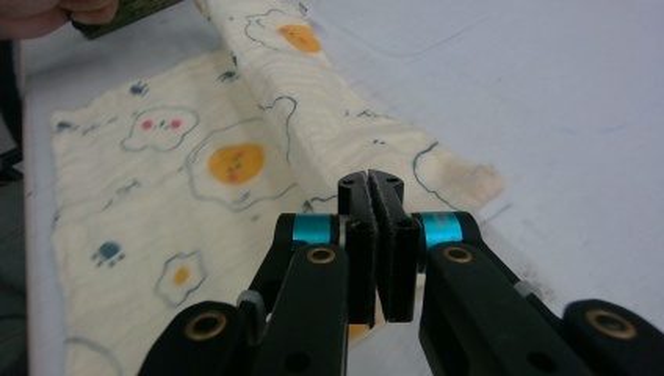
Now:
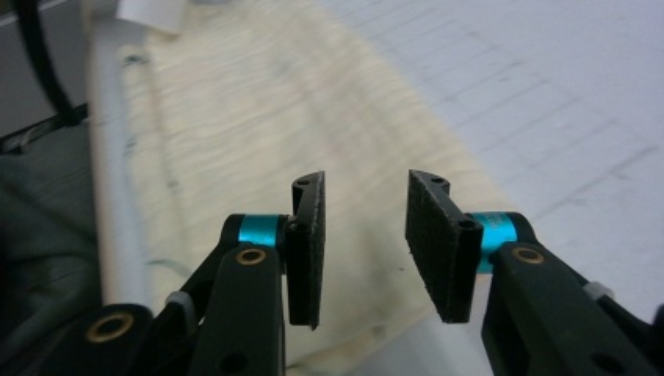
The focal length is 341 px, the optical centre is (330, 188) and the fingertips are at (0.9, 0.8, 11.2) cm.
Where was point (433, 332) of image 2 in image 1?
out of view
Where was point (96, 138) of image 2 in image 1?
[27, 209]
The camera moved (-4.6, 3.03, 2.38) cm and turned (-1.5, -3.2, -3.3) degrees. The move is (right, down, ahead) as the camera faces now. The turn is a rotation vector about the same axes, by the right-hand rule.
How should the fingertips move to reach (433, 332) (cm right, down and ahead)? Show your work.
Same point in image 1: out of view, so can't triangulate
Depth ≈ 12.3 cm
Right of the camera = (x - centre x) * depth / focal length = (433 - 330) * 12.3 / 341 = 3.7 cm
Down from the camera = (y - centre y) * depth / focal length = (332 - 188) * 12.3 / 341 = 5.2 cm
Offset = (right, down, depth) - fingertips = (3.7, 5.2, 12.3) - (0.9, 0.8, 11.2) = (2.8, 4.4, 1.1) cm
Between the fingers? no
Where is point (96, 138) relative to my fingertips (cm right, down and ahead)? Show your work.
Same point in image 1: (27, 209)
Lens distortion: small
With the camera's turn undone = (27, 209) rotated by (1.5, 3.2, 3.3) degrees = (59, 183)
Disparity in y = 183 - 138 = 45 px
Pixels from centre = 183 - 188 = -5 px
Depth = (focal length * move down - pixels from centre * move ahead) / disparity = (341 * 3.03 - (-5) * 2.38) / 45 = (1033.23 - (-11.9)) / 45 = 1045.13 / 45 = 23.2 cm
Right of the camera ≈ -16.2 cm
Down from the camera ≈ -3.4 cm
Offset = (right, down, depth) - fingertips = (-16.2, -3.4, 23.2) - (0.9, 0.8, 11.2) = (-17.1, -4.2, 12.0) cm
Between the fingers? no
